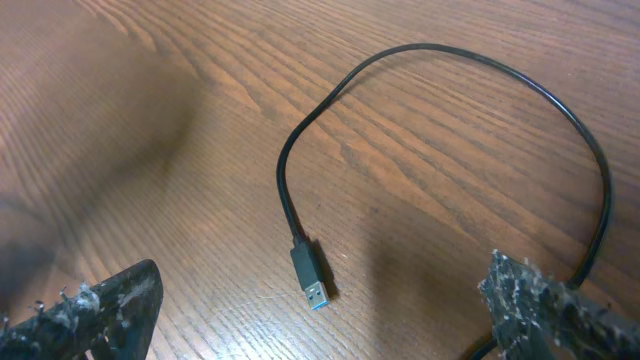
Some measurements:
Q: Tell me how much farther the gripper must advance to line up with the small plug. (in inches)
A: Around 3.3 inches
